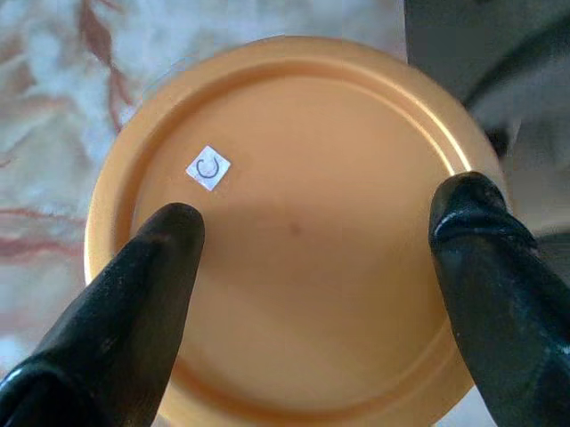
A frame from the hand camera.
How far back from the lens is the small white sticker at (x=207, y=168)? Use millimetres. Approximately 112 millimetres.
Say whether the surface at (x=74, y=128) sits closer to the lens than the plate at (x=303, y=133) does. No.
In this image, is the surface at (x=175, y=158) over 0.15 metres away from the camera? No.
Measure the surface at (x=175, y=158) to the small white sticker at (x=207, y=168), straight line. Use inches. Approximately 0.4 inches.
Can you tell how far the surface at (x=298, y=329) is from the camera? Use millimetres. Approximately 100 millimetres.
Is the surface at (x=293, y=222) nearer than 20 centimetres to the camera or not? Yes.
